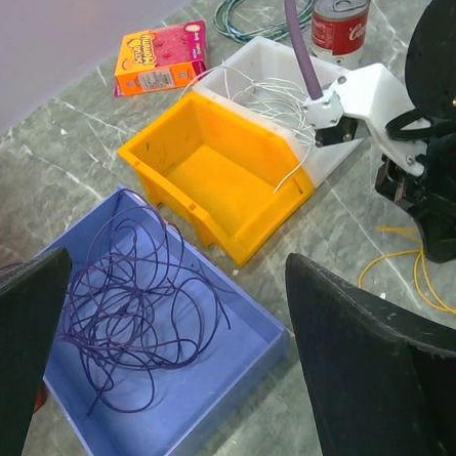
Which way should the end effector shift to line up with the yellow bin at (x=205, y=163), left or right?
right
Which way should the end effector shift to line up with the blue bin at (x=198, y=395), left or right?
right
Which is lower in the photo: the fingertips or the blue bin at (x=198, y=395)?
the blue bin at (x=198, y=395)
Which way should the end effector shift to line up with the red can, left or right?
right
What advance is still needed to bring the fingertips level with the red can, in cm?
39.1
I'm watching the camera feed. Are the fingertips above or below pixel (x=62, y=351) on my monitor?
above
